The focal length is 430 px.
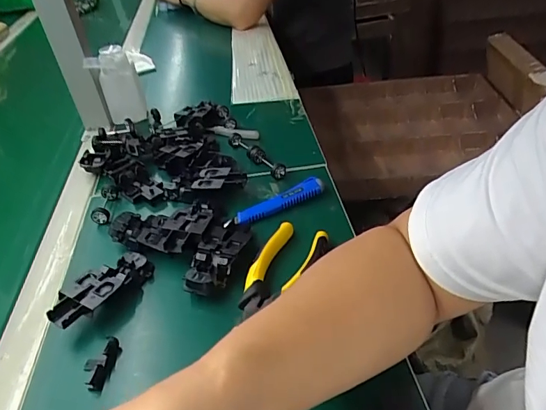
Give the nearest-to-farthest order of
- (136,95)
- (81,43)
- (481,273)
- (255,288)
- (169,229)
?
(481,273) < (255,288) < (169,229) < (81,43) < (136,95)

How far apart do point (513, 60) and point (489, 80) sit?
7.2 cm

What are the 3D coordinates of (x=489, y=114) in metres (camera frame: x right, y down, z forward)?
(0.515, -0.214, 1.031)

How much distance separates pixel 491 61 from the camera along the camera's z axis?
3.368 feet

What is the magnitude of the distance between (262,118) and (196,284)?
0.34 m

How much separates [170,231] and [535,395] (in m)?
0.33

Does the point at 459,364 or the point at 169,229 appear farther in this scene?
the point at 459,364

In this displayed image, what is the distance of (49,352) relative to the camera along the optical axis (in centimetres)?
38.5

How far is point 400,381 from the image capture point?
0.31 m

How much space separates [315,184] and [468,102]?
0.71 m

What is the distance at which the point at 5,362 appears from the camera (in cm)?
35.8

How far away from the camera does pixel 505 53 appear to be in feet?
3.36

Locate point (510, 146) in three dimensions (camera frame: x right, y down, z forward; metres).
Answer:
(0.144, -0.036, 0.263)

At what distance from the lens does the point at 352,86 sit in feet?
3.76

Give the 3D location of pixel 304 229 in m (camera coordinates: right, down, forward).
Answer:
(0.034, 0.026, 0.460)

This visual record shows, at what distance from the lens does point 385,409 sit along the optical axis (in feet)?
1.00

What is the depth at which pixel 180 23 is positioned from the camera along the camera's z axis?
106.5cm

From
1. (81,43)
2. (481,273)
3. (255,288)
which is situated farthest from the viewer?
(81,43)

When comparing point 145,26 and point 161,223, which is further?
point 145,26

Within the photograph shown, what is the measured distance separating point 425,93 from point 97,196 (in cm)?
92.1

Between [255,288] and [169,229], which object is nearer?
[255,288]

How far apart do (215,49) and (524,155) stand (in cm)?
92.3

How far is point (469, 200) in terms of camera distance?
28.3 cm
